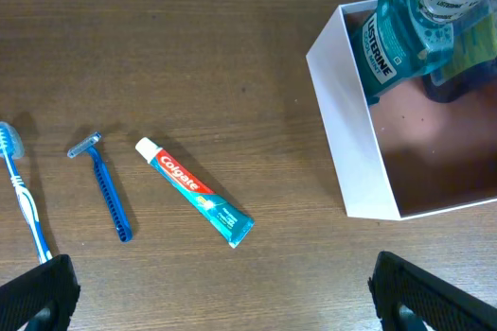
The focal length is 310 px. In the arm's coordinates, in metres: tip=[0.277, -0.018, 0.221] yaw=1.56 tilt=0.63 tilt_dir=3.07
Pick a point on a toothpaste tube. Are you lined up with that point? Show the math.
Toothpaste tube: pixel (231, 222)
Spot straight below the gripper: (216, 231)
Offset right in the image: about 0.015 m
Offset up in the image: about 0.008 m
Image right, in the arm's axes = (cos(yaw), sin(yaw)) = (cos(1.56), sin(1.56)) = (0.011, 1.000)
Image up, in the arm's axes = (-sin(yaw), cos(yaw)) = (-1.000, 0.011)
Move = offset right * image right + offset up * image up = 0.015 * (0.011, 1.000) + 0.008 * (-1.000, 0.011) = (-0.008, 0.015) m
Target = tip + move = (0.277, -0.018) + (-0.008, 0.015) = (0.269, -0.003) m
Distance to move = sqrt((-0.008)^2 + 0.015^2) = 0.017 m
Lined up (within 0.02 m)? 0.017 < 0.02, so yes
